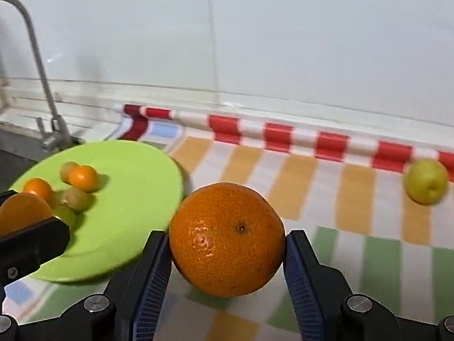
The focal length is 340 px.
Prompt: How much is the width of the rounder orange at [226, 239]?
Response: ~4.1 centimeters

